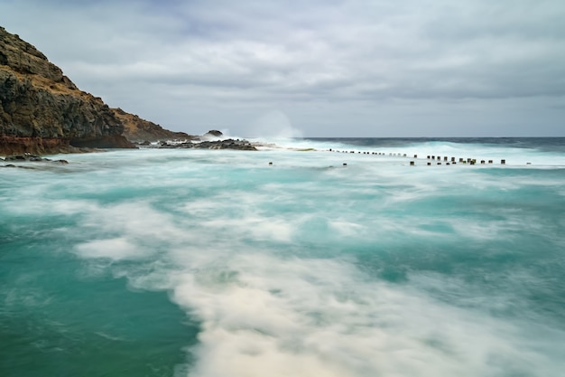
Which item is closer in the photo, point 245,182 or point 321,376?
point 321,376

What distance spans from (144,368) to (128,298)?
182 centimetres

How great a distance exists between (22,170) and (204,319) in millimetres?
20989

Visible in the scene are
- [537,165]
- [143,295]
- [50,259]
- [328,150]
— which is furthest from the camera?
[328,150]

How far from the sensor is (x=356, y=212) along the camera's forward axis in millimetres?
12312

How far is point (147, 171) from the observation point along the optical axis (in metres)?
24.4

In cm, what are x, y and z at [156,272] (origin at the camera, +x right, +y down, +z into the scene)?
(-214, 143, 676)

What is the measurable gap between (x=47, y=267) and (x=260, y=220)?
5.47 m

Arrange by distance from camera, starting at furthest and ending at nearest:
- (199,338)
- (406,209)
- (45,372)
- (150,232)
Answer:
(406,209)
(150,232)
(199,338)
(45,372)

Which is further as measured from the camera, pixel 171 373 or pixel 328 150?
pixel 328 150

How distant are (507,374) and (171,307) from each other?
405cm

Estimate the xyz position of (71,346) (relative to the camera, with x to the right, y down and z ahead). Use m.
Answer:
(-2.32, 1.74, 4.36)

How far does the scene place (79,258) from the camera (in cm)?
746

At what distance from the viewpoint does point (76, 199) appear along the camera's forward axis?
14.0m

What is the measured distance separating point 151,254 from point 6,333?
3267mm

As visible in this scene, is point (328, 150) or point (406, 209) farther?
point (328, 150)

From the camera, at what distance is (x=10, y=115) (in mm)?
29891

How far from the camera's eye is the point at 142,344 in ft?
14.6

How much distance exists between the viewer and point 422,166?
28.7m

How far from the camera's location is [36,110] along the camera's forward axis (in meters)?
33.0

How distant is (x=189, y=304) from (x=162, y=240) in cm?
367

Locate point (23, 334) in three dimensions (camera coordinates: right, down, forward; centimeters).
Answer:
(-301, 169, 462)

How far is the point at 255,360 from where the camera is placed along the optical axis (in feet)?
13.9
